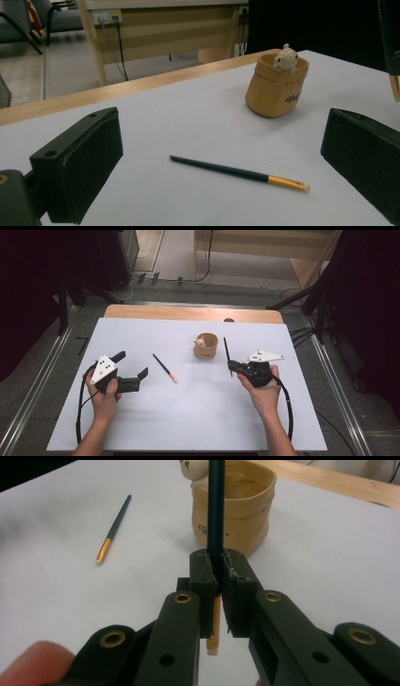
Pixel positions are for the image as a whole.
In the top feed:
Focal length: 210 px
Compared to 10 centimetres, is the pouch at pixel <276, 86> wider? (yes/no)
no

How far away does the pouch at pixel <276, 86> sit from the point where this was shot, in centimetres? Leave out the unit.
28.3

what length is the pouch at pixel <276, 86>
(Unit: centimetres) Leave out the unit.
10.3

